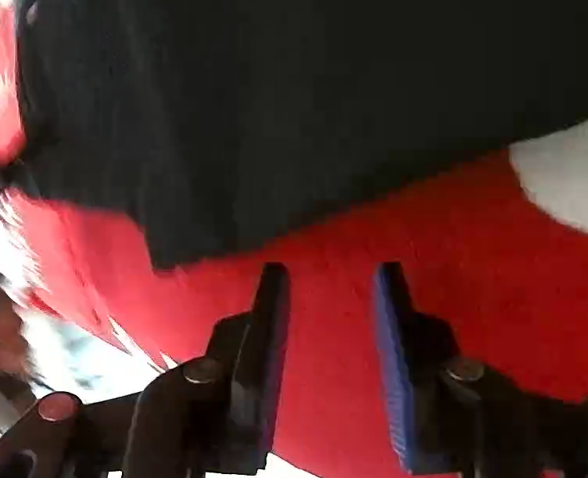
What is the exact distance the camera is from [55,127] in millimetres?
331

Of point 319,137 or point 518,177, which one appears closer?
point 518,177

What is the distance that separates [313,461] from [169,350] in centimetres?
12.8

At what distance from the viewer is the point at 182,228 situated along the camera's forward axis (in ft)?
0.827

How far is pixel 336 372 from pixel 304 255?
5.9 centimetres

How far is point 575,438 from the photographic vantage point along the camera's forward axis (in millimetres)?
68

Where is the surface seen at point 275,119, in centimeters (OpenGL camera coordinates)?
(-0.7, 4.4, -17.4)

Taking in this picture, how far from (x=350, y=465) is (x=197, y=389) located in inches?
7.37

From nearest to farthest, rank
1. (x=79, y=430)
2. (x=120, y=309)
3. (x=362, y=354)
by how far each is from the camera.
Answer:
(x=79, y=430), (x=362, y=354), (x=120, y=309)

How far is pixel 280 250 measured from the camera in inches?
8.29

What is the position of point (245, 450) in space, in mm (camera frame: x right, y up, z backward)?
(-9, -38, -79)

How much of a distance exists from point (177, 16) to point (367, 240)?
0.410 feet

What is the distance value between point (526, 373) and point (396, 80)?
106 mm

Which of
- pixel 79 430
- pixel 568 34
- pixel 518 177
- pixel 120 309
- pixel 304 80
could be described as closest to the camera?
pixel 79 430

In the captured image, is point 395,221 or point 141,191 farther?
point 141,191

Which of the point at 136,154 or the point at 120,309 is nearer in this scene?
the point at 136,154

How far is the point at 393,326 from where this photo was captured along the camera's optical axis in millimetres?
106

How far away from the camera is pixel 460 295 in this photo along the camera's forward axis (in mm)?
154

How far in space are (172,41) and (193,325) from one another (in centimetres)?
16.9

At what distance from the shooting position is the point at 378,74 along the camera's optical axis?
137mm

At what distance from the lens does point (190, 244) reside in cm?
25.7

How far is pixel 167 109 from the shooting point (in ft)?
0.703

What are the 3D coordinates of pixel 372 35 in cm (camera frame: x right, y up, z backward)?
(2.3, 6.0, -13.3)
